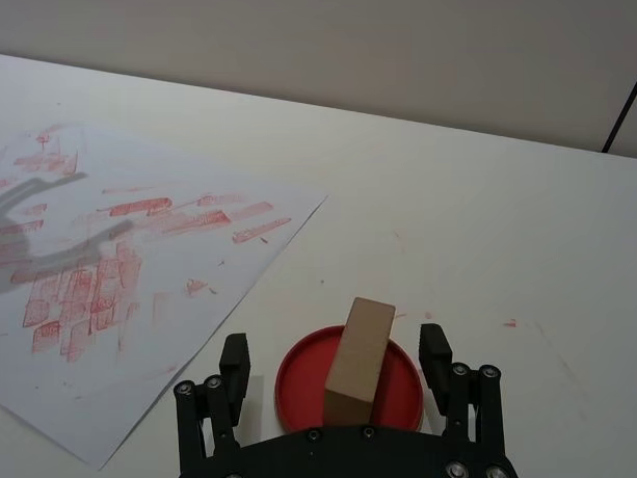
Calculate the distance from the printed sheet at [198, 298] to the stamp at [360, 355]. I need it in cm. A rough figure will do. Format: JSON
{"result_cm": 11}
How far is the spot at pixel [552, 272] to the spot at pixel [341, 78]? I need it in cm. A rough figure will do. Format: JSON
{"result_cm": 27}
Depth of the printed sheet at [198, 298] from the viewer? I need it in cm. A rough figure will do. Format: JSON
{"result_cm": 22}
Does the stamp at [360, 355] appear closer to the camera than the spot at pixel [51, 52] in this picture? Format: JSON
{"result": true}
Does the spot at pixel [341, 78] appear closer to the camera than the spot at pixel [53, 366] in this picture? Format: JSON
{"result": false}
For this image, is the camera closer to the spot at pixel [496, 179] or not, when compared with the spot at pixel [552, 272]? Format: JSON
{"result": false}
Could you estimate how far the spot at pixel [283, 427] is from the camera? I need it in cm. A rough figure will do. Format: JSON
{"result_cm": 17}
